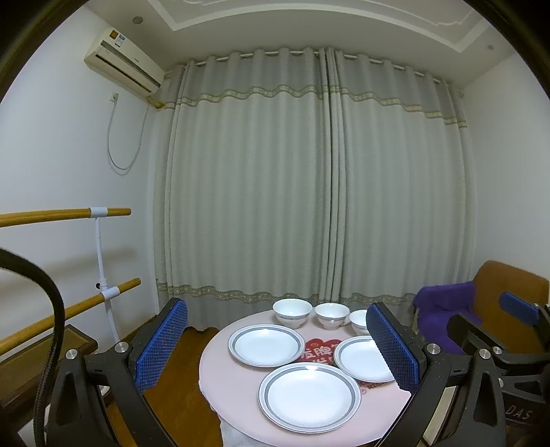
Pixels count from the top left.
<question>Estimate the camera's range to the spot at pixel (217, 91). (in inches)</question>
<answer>64.0 inches or so.</answer>
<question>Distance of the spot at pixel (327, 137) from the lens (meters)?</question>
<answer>The depth is 1.494 meters.</answer>
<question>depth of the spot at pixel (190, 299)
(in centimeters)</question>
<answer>The camera is 189.8 centimeters from the spot at pixel (190, 299).</answer>
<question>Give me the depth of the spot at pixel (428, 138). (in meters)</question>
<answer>The spot at pixel (428, 138) sits about 1.310 meters away.</answer>
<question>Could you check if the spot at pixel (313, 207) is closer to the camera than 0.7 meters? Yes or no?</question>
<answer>No</answer>
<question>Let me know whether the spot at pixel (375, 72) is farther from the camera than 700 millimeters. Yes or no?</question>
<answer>Yes</answer>
